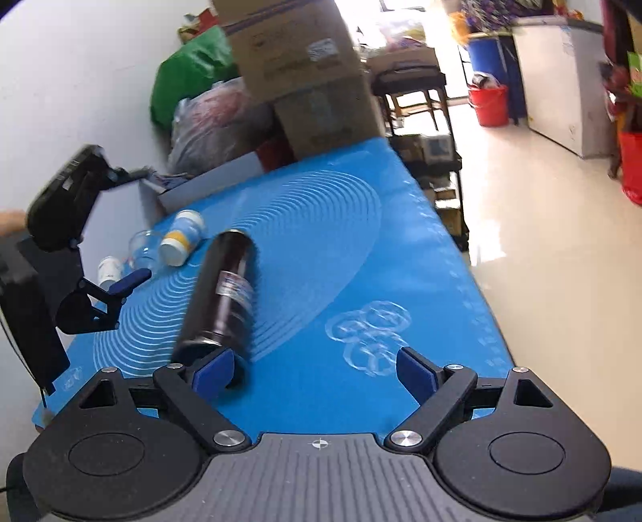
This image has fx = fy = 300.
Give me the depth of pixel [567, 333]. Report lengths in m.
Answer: approximately 0.566 m
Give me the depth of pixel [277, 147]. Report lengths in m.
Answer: approximately 0.774 m
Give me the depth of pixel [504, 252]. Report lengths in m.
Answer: approximately 0.859 m
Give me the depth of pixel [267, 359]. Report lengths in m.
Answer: approximately 0.266 m
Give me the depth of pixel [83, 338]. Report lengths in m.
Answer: approximately 0.440 m
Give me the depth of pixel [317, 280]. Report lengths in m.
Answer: approximately 0.332 m
